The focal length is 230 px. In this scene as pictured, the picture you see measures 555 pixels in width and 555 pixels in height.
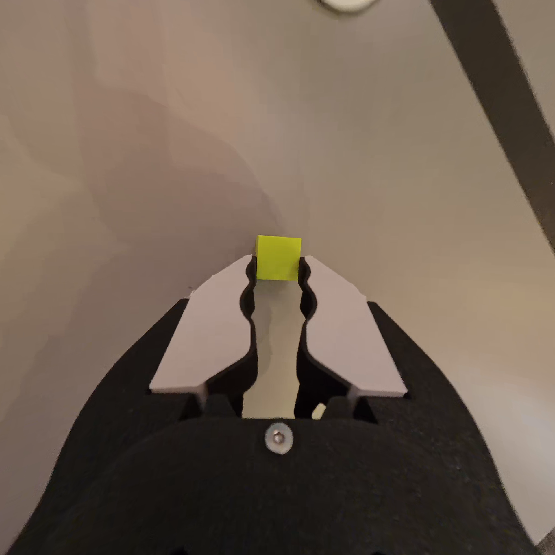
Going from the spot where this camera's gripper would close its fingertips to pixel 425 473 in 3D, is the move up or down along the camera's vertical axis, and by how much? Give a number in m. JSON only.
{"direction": "down", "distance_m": 0.048}

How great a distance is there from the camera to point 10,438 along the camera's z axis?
158mm

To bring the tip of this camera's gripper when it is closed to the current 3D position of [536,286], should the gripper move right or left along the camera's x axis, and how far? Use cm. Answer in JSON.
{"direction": "right", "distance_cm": 23.9}

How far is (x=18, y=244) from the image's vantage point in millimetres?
146

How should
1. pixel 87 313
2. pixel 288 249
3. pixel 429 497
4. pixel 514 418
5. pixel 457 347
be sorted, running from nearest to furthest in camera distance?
pixel 429 497
pixel 288 249
pixel 87 313
pixel 457 347
pixel 514 418

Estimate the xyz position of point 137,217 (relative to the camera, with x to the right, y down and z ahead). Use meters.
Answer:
(-0.093, -0.040, 0.155)

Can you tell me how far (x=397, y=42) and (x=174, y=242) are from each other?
0.705 ft

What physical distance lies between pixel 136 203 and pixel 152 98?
66 mm

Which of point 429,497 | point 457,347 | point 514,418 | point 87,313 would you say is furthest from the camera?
point 514,418

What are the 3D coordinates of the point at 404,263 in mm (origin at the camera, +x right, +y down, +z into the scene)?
(105, -12, 191)

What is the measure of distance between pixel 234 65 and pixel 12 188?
0.520 ft

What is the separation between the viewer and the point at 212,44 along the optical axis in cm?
14.9

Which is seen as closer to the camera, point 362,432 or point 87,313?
point 362,432

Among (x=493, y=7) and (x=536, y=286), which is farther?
(x=536, y=286)

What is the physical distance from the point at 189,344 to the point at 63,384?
6.12 inches

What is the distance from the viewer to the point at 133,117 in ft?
0.484

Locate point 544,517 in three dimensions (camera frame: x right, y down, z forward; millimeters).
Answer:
(290, 261, 253)

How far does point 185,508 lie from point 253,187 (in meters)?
0.162

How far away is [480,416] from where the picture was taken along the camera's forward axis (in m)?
0.223

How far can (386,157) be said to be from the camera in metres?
0.178

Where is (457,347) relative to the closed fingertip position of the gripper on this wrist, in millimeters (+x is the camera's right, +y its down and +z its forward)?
(162, 73, 66)

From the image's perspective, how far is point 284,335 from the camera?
0.598ft

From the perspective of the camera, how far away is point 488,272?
0.206 m

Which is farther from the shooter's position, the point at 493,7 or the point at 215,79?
the point at 493,7

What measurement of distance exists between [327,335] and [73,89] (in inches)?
7.97

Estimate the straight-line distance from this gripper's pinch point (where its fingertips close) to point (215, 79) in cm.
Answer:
12.7

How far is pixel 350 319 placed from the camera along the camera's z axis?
8.4 centimetres
